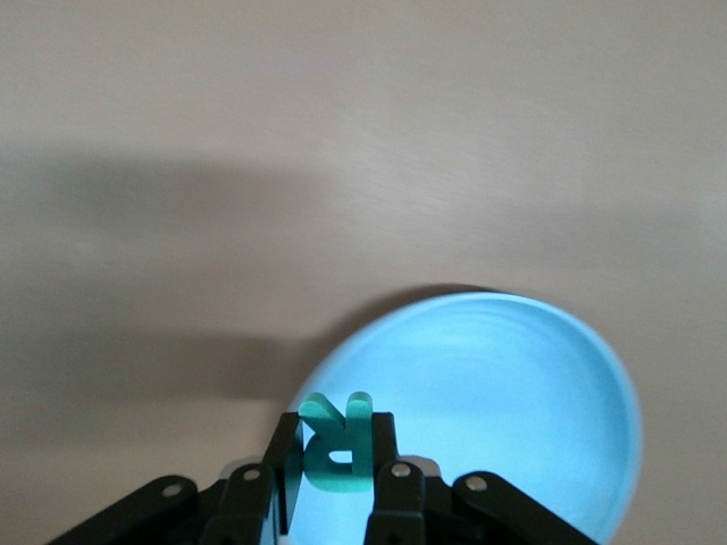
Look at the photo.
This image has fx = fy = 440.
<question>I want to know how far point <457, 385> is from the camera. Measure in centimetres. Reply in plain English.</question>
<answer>Depth: 24.0 centimetres.</answer>
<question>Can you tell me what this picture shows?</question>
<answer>A black gripper holds a teal letter R, which appears upside down, over a round light blue plate on a plain greyish-beige surface.</answer>
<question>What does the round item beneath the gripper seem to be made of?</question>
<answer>Probably plastic</answer>
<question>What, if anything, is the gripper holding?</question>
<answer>A teal letter R</answer>
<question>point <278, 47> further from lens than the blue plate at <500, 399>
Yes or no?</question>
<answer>No.</answer>
